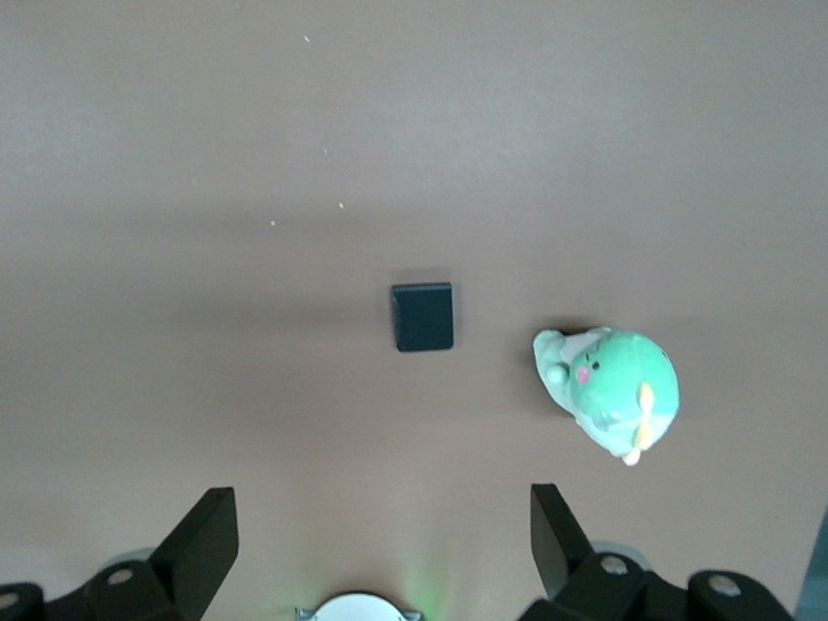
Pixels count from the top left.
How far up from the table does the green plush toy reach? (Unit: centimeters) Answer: 18.3 centimetres.
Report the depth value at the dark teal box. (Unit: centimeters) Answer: 61.3 centimetres.
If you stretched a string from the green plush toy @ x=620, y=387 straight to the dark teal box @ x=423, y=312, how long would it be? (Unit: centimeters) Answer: 24.3 centimetres.
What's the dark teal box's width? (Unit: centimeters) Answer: 7.0 centimetres.
